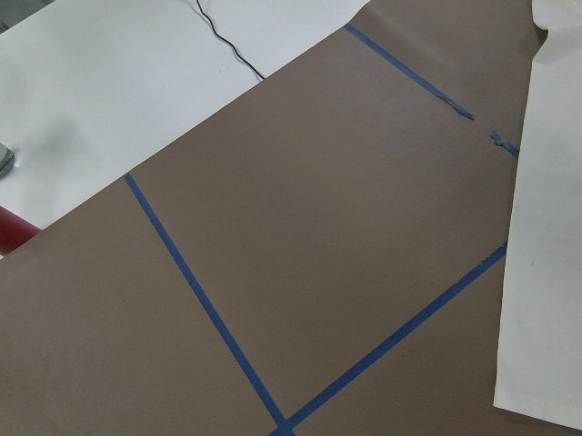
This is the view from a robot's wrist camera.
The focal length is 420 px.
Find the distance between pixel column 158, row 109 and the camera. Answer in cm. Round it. 79 centimeters
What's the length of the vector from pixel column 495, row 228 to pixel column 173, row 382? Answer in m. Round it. 0.39 meters
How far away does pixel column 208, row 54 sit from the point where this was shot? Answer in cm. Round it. 83 centimeters
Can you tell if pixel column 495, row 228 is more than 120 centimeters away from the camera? no
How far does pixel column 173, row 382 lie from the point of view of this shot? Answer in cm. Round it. 46 centimeters
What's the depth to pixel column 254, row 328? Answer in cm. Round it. 47 centimeters
